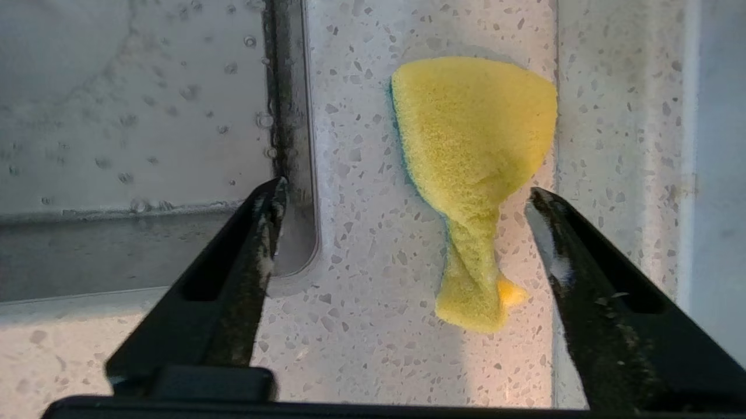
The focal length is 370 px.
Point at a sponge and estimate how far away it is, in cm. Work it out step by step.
Position in the image: (475, 157)
Edge pixels: (469, 57), (504, 322)
Size in pixels = sqrt((504 - 469)^2 + (322 - 57)^2) = 267 px
Actual size: about 10.5 cm
Depth = focal length * actual size / size in pixels = 370 * 10.5 / 267 = 14.6 cm
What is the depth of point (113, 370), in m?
0.061
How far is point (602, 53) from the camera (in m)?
0.134
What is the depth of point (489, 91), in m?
0.139
